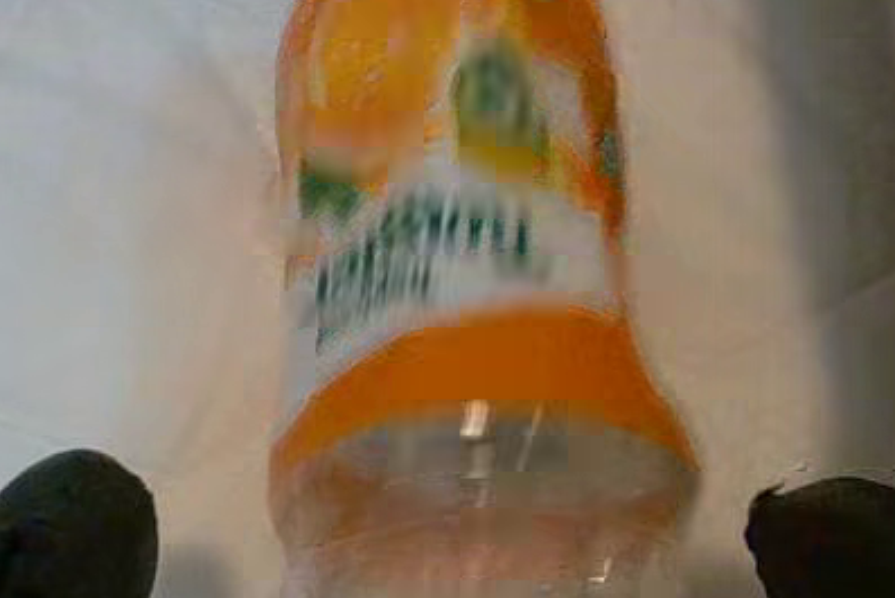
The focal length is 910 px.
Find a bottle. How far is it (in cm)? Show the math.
Position in the image: (481, 490)
Edge pixels: (276, 433), (686, 441)
Size in the image = √((686 - 276)² + (441 - 433)²) = 410 px
Real size ≈ 5.2 cm
Distance from the camera = focal length · real size / size in the image = 910 · 5.2 / 410 = 11.5 cm
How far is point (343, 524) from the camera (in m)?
0.114
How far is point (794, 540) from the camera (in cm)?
9.3
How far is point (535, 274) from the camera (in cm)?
10.8
